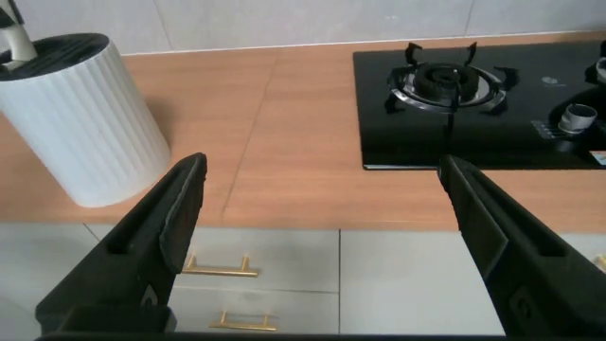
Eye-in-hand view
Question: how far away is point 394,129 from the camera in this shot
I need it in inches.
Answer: 20.5

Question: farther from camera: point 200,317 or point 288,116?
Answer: point 200,317

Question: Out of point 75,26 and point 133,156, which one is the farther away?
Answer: point 75,26

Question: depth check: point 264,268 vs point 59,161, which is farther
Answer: point 264,268

